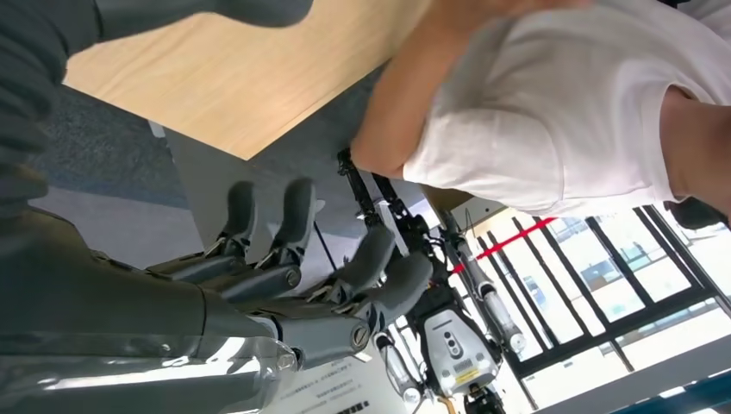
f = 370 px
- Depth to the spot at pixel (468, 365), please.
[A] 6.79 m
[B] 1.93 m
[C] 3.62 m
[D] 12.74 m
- [B] 1.93 m
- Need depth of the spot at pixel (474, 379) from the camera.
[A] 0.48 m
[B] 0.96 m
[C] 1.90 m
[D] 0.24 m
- [C] 1.90 m
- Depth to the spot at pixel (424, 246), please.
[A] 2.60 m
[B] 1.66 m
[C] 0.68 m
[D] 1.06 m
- [A] 2.60 m
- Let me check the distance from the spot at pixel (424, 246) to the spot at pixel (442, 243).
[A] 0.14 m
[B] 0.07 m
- [A] 0.14 m
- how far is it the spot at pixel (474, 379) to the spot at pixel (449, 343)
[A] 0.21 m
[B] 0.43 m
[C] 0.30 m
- [A] 0.21 m
